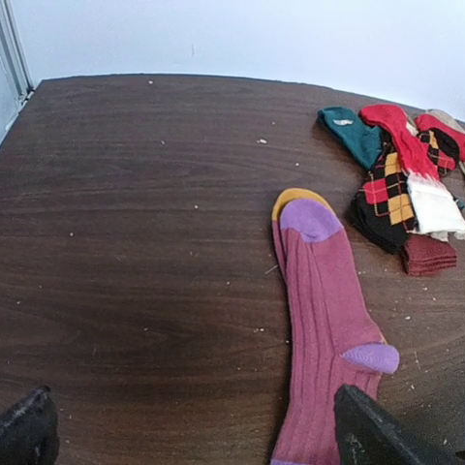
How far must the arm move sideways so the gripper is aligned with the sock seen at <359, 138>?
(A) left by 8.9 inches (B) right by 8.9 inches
(B)
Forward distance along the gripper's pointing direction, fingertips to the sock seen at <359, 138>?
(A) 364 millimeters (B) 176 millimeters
(A)
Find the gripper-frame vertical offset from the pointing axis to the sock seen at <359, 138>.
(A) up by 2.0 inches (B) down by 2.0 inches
(A)
